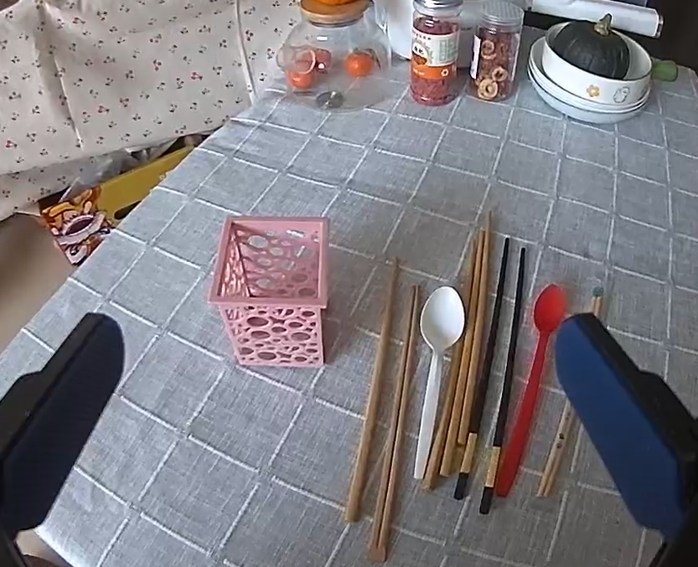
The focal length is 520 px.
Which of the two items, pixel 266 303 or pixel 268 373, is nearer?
pixel 266 303

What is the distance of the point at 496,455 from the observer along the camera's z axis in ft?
1.15

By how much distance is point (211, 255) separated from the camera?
1.551 ft

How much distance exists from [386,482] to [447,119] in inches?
16.71

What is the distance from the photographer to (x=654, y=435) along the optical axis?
0.07 m

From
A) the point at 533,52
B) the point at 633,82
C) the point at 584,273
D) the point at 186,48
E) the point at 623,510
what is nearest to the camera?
the point at 623,510

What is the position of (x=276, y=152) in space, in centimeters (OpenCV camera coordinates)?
(-8.2, -14.5, 55.8)

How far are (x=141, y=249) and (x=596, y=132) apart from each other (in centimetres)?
54.1

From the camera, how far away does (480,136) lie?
568 mm

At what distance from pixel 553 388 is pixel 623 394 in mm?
329

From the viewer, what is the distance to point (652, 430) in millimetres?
76

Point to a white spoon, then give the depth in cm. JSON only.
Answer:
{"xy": [436, 358], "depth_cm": 39.4}

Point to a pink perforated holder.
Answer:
[273, 291]

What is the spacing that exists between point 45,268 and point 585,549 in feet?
2.81

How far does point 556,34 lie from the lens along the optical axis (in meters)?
0.58

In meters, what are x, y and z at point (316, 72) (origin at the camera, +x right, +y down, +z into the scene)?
(-0.041, -0.265, 0.612)

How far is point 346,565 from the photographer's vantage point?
12.40 inches

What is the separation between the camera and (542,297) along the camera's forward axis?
42.5 cm

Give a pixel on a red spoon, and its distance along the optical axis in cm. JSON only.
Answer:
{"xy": [533, 384], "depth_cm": 38.3}

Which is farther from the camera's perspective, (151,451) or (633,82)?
(633,82)

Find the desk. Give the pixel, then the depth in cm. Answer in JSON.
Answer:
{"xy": [612, 182], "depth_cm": 51.7}
